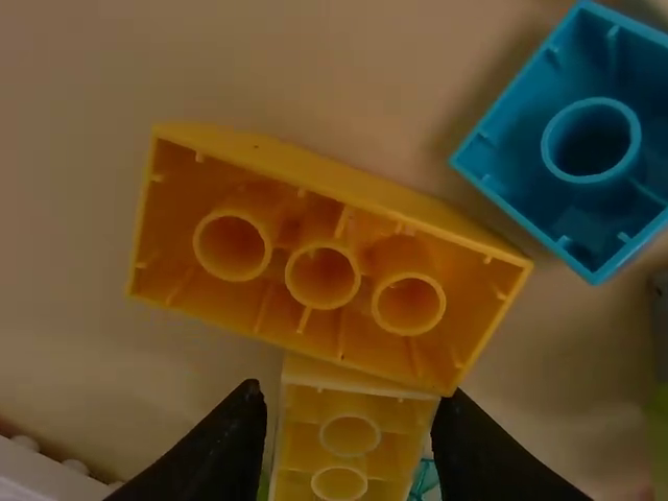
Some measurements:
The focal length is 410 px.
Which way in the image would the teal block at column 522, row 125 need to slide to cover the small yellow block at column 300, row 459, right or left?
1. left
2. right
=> 1. left
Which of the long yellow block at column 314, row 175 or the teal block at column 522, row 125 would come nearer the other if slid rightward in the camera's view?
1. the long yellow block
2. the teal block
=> 1. the long yellow block
